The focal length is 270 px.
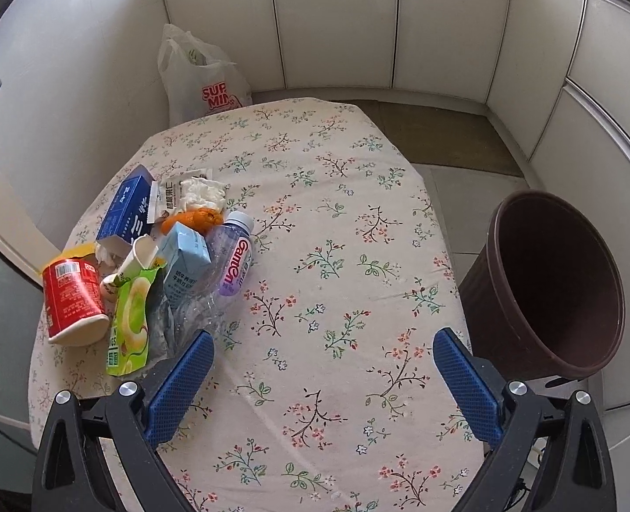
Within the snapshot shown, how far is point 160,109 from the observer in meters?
0.724

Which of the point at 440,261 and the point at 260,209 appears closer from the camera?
the point at 440,261

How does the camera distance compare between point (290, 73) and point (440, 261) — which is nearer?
point (440, 261)

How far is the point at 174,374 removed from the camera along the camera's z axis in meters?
0.078

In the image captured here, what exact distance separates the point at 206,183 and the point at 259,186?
0.250 feet

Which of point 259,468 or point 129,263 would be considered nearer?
point 259,468

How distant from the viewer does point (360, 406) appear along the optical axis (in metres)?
0.205

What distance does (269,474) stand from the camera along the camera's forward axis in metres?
0.175

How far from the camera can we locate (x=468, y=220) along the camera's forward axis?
61.5cm

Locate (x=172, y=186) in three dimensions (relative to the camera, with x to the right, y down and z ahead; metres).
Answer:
(-0.205, -0.100, 0.343)

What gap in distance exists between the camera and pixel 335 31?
0.674 metres

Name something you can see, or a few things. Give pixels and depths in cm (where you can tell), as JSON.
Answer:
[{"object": "white plastic shopping bag", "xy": [202, 81], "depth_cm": 67.5}, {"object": "clear bottle", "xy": [233, 261]}, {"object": "blue carton", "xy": [126, 210], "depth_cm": 28.5}, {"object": "light-blue carton", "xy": [187, 258], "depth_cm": 20.7}, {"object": "floral table", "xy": [347, 278], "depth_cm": 27.1}, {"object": "orange peel", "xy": [198, 219], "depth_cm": 26.7}]

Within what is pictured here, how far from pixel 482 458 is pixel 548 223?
0.342 meters

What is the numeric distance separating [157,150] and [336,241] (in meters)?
0.425

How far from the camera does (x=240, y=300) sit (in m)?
0.268

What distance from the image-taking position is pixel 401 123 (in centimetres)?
84.6

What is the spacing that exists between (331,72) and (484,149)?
61.6cm

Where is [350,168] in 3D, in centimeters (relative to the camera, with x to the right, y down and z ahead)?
(4.9, -12.1, 35.6)
